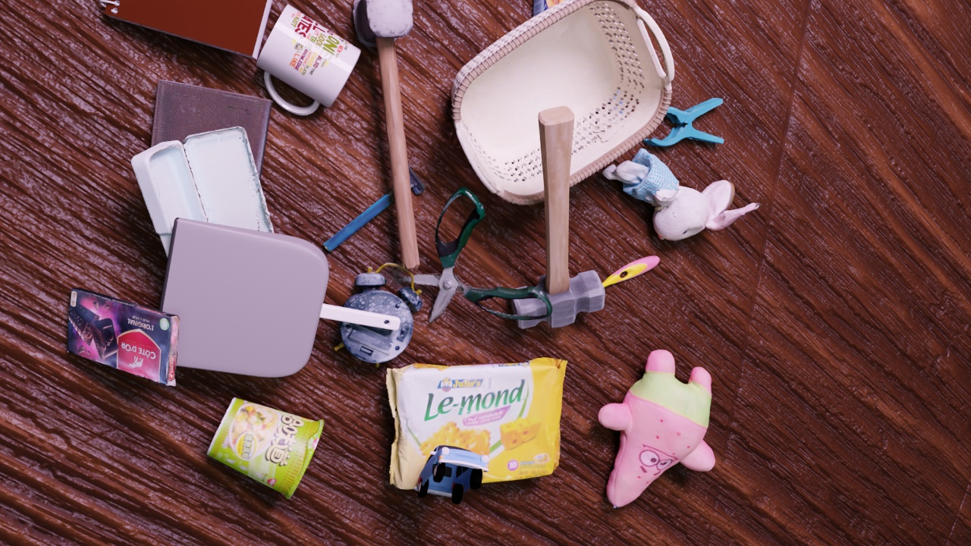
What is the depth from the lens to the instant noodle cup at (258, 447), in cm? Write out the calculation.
Edge pixels: (222, 418), (309, 462)
Actual size across the view: about 11.5 cm
Size in the image = sqrt((309 - 222)^2 + (462 - 418)^2) = 97 px
Focal length: about 700 px
Depth = focal length * actual size / size in the image = 700 * 11.5 / 97 = 83.0 cm
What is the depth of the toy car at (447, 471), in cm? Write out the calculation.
Edge pixels: (422, 469), (480, 485)
Actual size across the view: about 7.0 cm
Size in the image = sqrt((480 - 422)^2 + (485 - 469)^2) = 60 px
Depth = focal length * actual size / size in the image = 700 * 7.0 / 60 = 81.7 cm
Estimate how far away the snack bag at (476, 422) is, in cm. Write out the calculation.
Edge pixels: (388, 400), (562, 400)
Actual size across the view: about 22.8 cm
Size in the image = 562 - 388 = 174 px
Depth = focal length * actual size / size in the image = 700 * 22.8 / 174 = 91.7 cm
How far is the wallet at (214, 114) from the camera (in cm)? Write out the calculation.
Edge pixels: (153, 114), (266, 136)
Actual size across the view: about 12.8 cm
Size in the image = sqrt((266 - 153)^2 + (136 - 114)^2) = 115 px
Depth = focal length * actual size / size in the image = 700 * 12.8 / 115 = 77.9 cm
